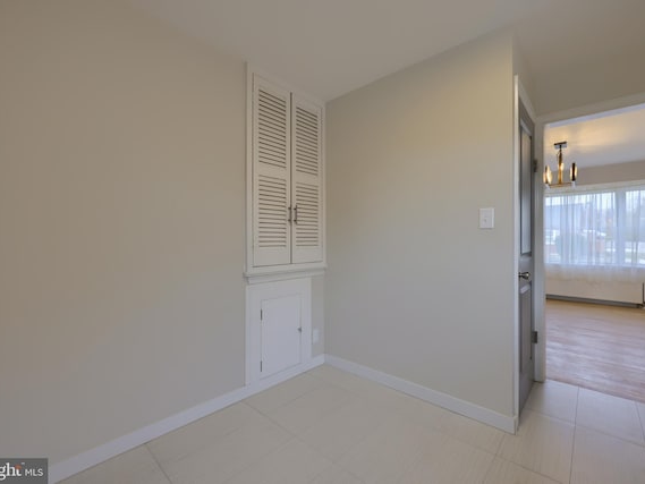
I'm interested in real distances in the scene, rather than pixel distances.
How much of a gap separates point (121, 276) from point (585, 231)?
6839 millimetres

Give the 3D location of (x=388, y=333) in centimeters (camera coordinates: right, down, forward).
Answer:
(52, 72, 228)

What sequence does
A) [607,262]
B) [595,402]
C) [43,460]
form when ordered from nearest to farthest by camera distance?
[43,460] < [595,402] < [607,262]

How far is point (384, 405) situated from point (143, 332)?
1.60 meters

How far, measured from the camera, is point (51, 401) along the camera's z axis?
1413mm

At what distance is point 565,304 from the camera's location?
16.9 feet

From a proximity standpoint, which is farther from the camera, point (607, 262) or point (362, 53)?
point (607, 262)

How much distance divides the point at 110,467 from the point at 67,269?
1.01 metres

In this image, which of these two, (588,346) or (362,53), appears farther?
(588,346)

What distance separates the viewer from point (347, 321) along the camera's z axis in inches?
101

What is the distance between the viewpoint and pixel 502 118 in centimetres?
171

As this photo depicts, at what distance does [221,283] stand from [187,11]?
1.62 metres

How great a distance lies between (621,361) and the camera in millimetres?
2650

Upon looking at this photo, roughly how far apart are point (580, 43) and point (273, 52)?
2.00 m

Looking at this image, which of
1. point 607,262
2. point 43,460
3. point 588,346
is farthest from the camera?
point 607,262

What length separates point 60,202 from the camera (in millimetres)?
1437

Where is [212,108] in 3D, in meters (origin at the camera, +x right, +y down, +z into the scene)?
(-0.73, -0.89, 1.97)

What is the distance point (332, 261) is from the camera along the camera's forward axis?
2.67 meters

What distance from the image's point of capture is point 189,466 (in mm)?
1487

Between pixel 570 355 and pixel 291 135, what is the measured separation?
3.41 meters

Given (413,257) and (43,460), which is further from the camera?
(413,257)

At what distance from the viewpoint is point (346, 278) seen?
257 cm

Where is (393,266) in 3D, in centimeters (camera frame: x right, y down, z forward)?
(56, 19, 224)
